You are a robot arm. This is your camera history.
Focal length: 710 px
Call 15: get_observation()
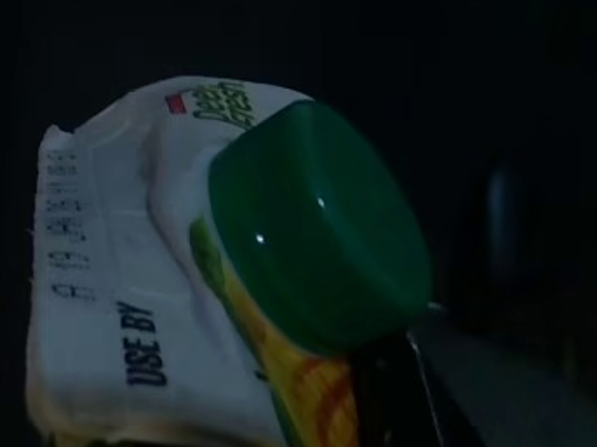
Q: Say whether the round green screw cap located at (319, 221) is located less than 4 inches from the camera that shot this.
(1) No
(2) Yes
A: (2) Yes
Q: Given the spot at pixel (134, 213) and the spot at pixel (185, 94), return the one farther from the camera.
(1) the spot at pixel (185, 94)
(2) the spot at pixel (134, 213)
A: (1) the spot at pixel (185, 94)
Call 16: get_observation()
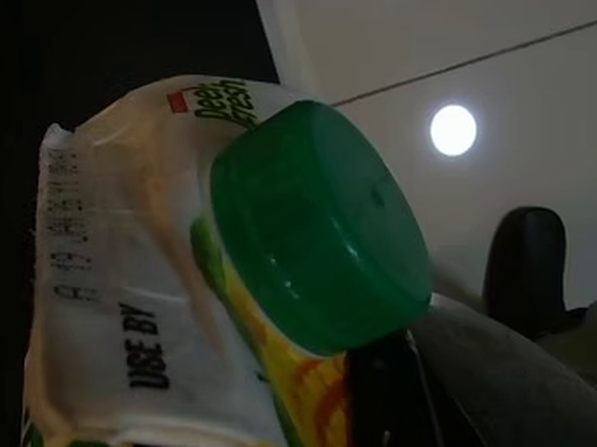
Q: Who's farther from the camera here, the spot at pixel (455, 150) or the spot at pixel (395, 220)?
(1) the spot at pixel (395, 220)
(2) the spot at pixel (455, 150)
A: (2) the spot at pixel (455, 150)
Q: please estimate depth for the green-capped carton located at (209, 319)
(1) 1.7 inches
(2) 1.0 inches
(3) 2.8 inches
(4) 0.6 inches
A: (3) 2.8 inches
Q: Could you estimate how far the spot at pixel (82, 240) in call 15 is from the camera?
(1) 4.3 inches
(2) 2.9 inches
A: (2) 2.9 inches
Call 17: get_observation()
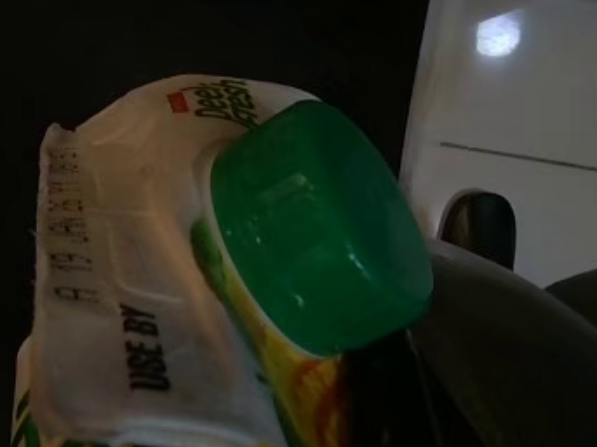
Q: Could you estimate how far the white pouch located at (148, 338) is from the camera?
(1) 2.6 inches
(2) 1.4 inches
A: (1) 2.6 inches
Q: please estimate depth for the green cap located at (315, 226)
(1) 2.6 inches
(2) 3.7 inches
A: (1) 2.6 inches
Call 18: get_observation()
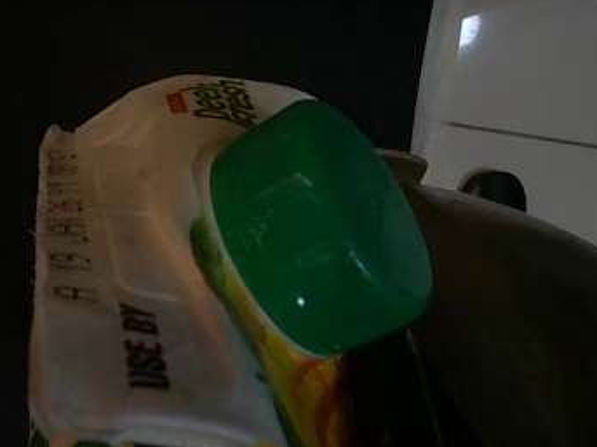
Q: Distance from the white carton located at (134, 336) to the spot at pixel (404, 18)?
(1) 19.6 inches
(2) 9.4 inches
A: (1) 19.6 inches
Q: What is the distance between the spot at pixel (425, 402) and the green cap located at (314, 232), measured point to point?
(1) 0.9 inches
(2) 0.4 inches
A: (1) 0.9 inches
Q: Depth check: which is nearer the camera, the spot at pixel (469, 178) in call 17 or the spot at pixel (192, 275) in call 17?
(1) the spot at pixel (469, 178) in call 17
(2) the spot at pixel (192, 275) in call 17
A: (2) the spot at pixel (192, 275) in call 17
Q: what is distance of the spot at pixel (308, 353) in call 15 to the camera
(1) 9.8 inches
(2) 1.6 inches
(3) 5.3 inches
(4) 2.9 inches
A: (4) 2.9 inches
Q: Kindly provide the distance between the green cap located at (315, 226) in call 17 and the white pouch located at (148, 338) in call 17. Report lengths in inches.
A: 0.7 inches.
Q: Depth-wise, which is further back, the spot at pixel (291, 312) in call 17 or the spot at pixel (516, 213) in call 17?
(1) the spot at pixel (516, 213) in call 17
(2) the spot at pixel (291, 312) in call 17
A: (1) the spot at pixel (516, 213) in call 17
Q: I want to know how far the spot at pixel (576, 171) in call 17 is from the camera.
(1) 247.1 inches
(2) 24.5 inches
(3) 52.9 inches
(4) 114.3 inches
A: (2) 24.5 inches
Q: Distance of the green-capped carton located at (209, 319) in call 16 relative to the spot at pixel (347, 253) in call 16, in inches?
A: 0.6 inches.
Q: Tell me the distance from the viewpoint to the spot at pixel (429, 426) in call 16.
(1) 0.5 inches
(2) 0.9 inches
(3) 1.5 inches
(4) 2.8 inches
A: (4) 2.8 inches
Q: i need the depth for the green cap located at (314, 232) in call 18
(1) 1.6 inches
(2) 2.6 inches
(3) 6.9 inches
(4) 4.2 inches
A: (2) 2.6 inches
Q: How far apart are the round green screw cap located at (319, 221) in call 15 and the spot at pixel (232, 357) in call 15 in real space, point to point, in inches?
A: 0.6 inches.
